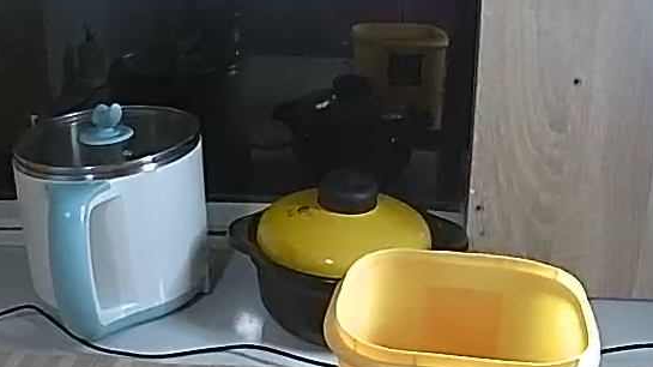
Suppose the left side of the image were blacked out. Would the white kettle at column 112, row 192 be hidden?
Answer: Yes.
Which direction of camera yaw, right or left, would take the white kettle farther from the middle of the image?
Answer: Right.
